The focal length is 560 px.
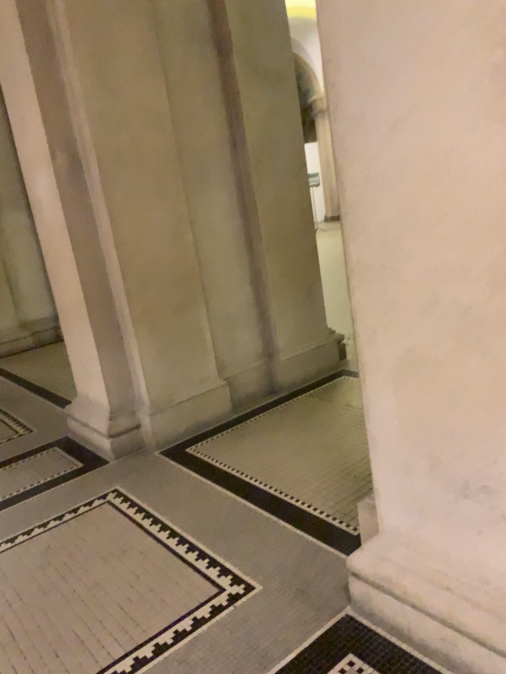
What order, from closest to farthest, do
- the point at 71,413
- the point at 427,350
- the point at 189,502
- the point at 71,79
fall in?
the point at 427,350, the point at 189,502, the point at 71,79, the point at 71,413

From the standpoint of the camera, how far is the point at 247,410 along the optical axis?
12.7ft

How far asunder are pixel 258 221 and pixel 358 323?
235cm

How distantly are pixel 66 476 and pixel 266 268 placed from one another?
189 centimetres

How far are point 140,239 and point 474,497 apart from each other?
2.41m

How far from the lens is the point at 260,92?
3.79 meters

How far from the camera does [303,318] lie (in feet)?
13.9

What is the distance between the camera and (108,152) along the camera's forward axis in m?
3.15

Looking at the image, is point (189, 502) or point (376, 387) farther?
point (189, 502)

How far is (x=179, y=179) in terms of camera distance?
348 centimetres

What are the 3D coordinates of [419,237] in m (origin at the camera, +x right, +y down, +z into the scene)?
(0.42, -0.24, 1.42)

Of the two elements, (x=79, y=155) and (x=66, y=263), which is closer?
(x=79, y=155)

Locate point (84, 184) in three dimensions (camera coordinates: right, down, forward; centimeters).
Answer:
(-95, -83, 319)

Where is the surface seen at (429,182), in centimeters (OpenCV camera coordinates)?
(43, -36, 136)

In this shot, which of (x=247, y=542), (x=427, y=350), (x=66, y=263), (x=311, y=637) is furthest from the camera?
(x=66, y=263)

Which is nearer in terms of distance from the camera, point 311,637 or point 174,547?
point 311,637

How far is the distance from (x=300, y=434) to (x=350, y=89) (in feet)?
7.42

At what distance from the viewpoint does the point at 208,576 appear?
2201 mm

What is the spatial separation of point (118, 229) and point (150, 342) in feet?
2.28

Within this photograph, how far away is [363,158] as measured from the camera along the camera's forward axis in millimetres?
1494

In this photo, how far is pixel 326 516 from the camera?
2438 mm

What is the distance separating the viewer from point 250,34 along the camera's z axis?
3715 mm

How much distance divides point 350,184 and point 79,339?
2.52 metres
